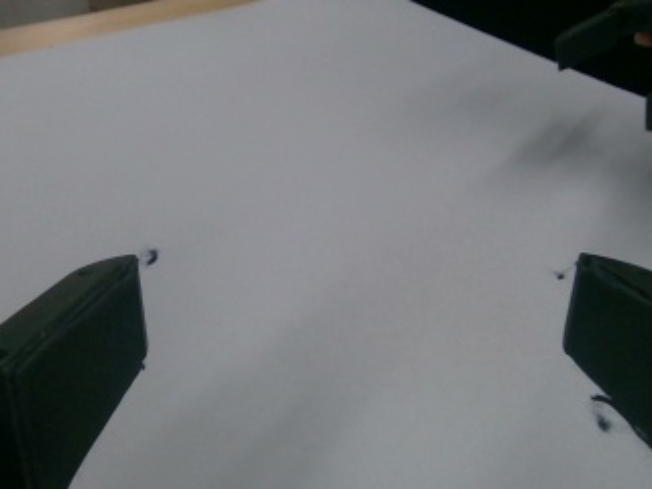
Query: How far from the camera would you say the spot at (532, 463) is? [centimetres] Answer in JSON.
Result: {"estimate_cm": 17.7}
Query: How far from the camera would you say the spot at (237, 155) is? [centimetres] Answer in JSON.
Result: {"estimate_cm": 28.3}
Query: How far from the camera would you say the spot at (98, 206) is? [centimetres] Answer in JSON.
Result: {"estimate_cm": 23.4}
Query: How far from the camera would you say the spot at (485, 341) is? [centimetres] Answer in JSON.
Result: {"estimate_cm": 21.3}
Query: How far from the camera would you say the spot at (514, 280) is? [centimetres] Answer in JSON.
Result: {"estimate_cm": 24.4}
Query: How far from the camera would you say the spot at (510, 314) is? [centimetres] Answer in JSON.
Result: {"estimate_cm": 22.6}
